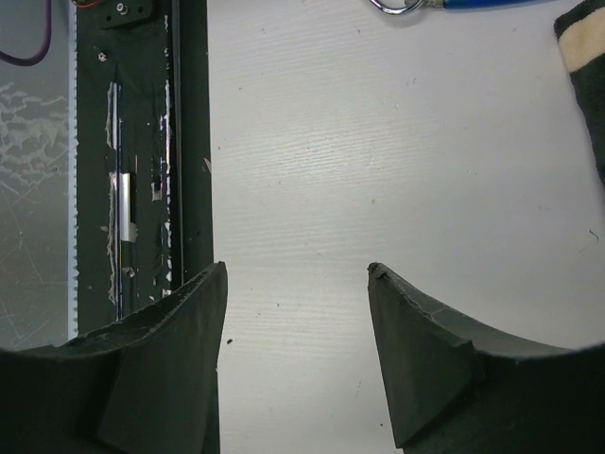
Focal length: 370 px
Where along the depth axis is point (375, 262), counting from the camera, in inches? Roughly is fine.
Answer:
Around 12 in
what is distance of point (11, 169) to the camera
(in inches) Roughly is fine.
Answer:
Around 17 in
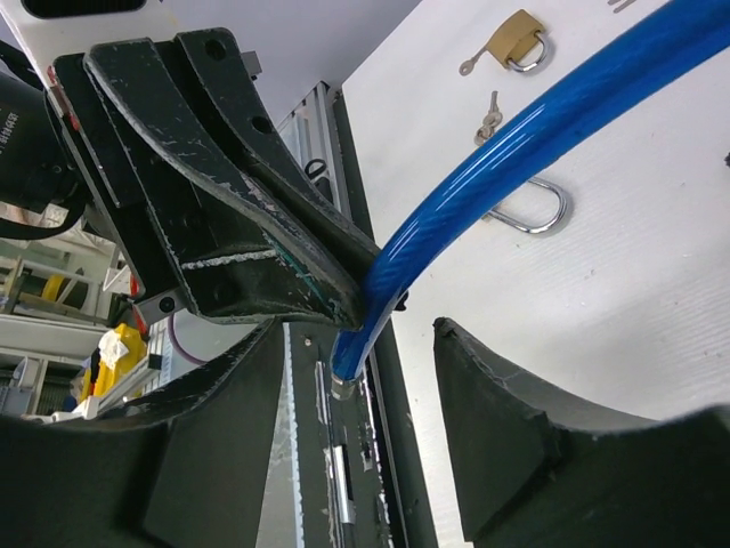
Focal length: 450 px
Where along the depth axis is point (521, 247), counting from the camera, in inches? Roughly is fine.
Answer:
Around 15 in
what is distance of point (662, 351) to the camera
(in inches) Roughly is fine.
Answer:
Around 11 in
